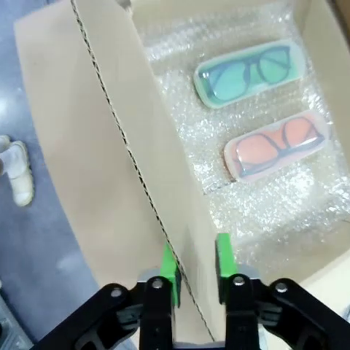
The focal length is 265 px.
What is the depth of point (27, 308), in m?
1.11
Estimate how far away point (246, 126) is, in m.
0.36
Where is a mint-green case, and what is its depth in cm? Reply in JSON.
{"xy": [249, 72], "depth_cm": 32.6}
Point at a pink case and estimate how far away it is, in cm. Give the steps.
Pixel: (278, 146)
Endpoints: (268, 124), (284, 165)
Span in pixels = sqrt((284 - 268)^2 + (165 - 124)^2) = 44 px
Real span ≈ 6.2 cm
Distance = focal length * real span / span in pixels = 265 * 6.2 / 44 = 37.3 cm
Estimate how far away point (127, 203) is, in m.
0.33
